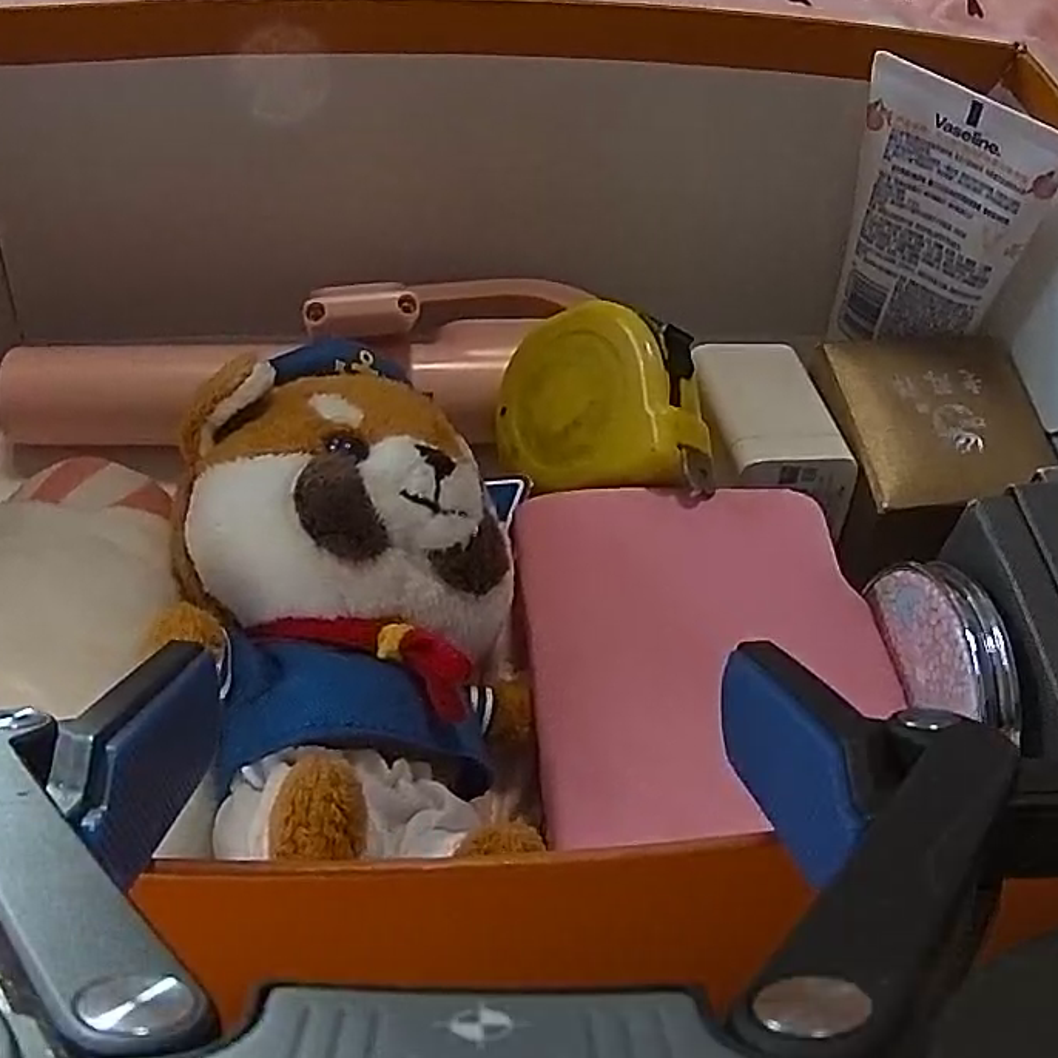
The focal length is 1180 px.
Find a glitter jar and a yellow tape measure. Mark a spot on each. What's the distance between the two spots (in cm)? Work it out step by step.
Glitter jar: pixel (952, 625), depth ≈ 22.4 cm
Yellow tape measure: pixel (597, 394), depth ≈ 28.5 cm
Difference in the image plane ≈ 8.3 cm
Depth difference = 28.5 − 22.4 = 6.1 cm
Straight-line distance = √(difference in the image plane² + depth difference²) = √(8.3² + 6.1²) = 10.3 cm
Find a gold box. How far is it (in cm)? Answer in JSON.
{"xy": [929, 417], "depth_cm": 29.8}
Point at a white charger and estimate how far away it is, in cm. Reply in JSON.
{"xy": [774, 409], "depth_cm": 30.5}
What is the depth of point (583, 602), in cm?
23.9
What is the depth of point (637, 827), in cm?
20.3
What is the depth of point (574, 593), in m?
0.241
